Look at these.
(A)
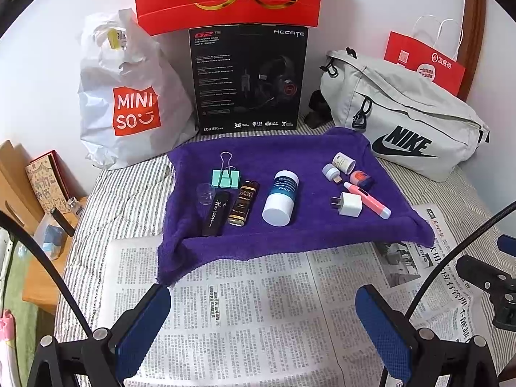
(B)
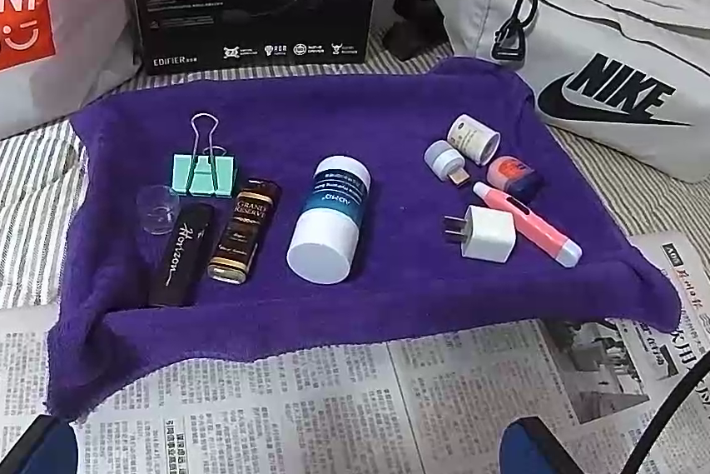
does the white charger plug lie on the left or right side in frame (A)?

Right.

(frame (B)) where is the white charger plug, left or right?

Right.

